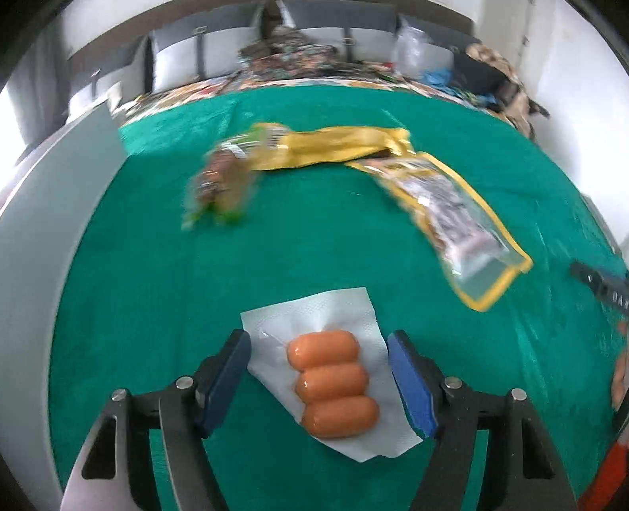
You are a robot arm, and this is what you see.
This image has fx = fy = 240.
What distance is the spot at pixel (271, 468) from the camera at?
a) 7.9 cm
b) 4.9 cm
a)
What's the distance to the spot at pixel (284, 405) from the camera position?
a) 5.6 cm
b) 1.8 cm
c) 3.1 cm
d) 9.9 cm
d)
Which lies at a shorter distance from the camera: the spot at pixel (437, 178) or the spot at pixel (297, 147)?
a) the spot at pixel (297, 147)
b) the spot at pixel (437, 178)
b)
